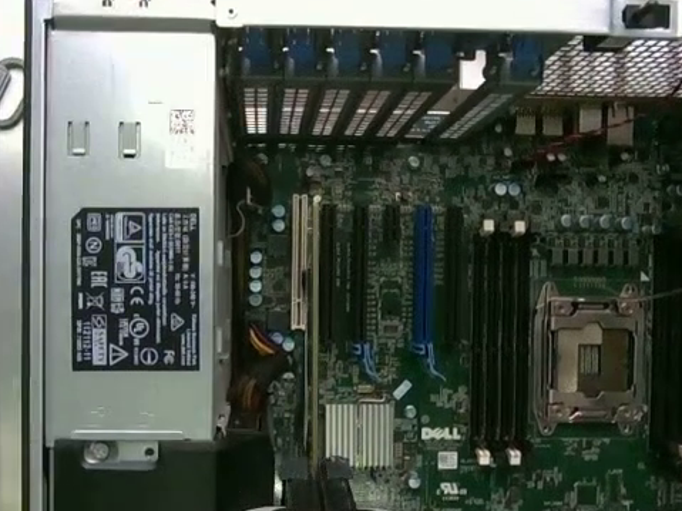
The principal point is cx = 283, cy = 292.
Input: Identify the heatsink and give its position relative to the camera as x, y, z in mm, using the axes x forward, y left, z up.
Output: (363, -49, -91)
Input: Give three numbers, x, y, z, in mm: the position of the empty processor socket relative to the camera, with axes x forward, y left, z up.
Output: (373, -207, -43)
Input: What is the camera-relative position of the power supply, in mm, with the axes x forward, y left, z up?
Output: (220, 61, 2)
